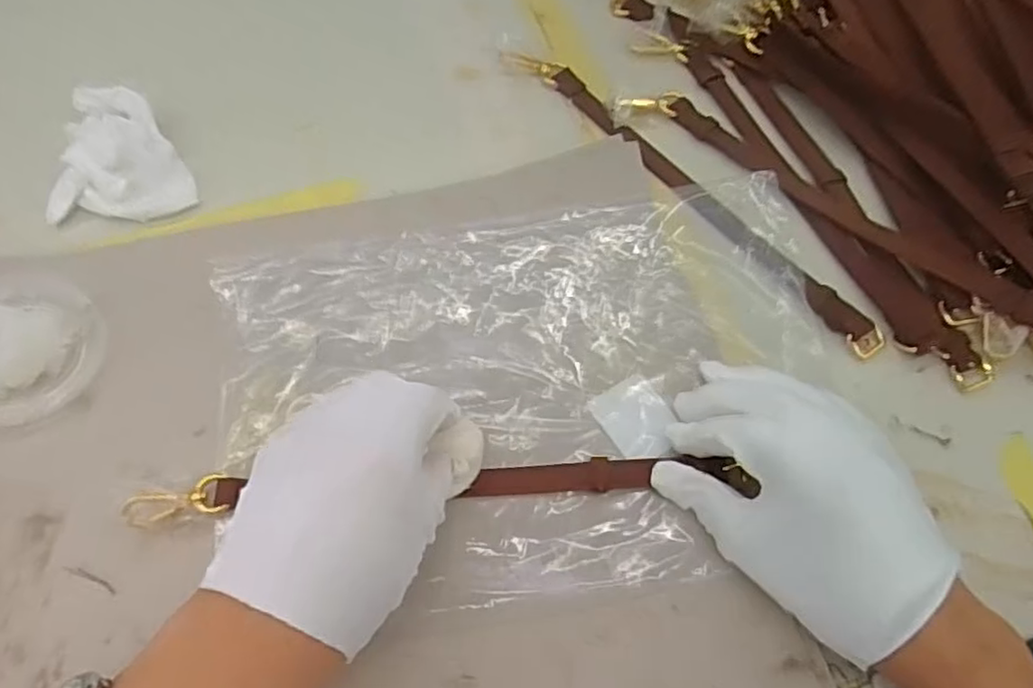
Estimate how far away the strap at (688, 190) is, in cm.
45.0
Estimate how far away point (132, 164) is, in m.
0.445
